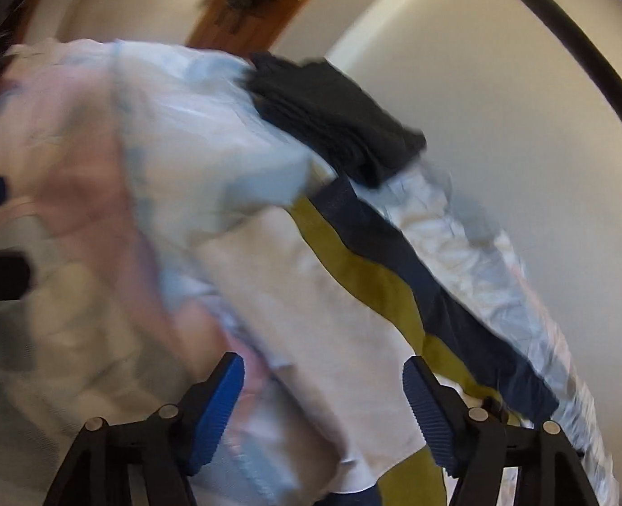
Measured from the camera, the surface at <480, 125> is 63 centimetres away.
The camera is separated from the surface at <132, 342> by 9 centimetres.
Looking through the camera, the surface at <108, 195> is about 12 centimetres away.
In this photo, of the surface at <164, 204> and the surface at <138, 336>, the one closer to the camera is the surface at <138, 336>.
